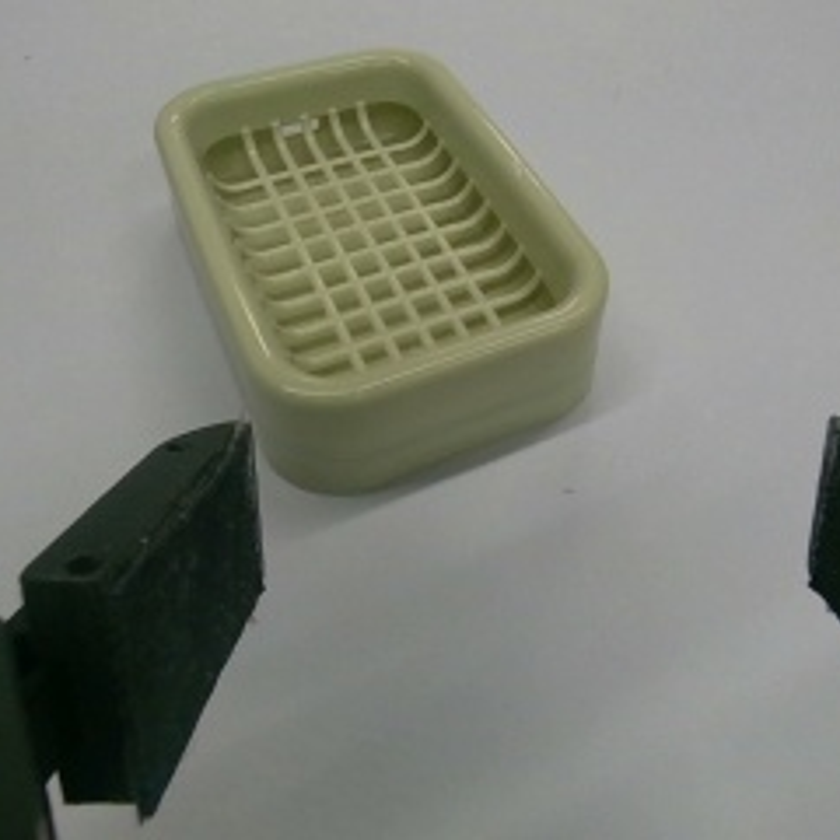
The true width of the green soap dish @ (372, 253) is 8.6cm.
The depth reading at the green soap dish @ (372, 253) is 19.6cm.
